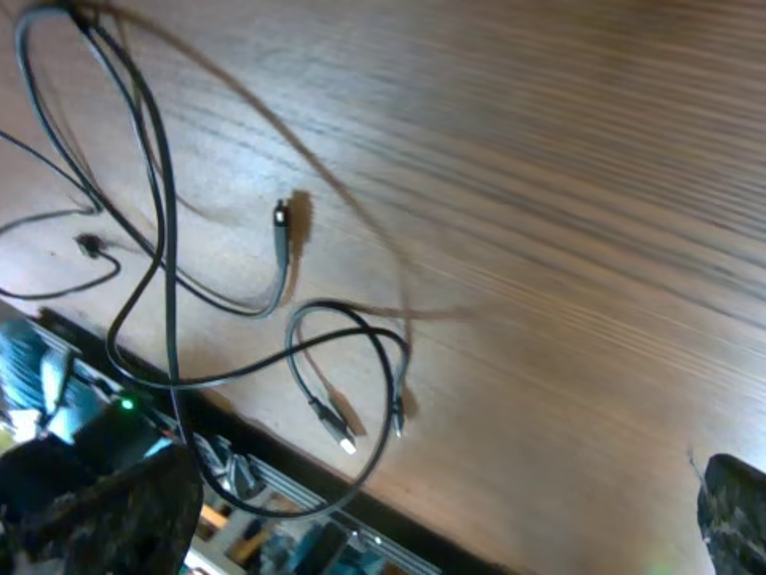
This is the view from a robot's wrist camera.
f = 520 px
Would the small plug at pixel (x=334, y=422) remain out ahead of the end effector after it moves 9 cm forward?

Yes.

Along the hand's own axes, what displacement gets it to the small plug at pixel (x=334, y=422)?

Left 8.6 cm, down 16.7 cm and forward 21.8 cm.

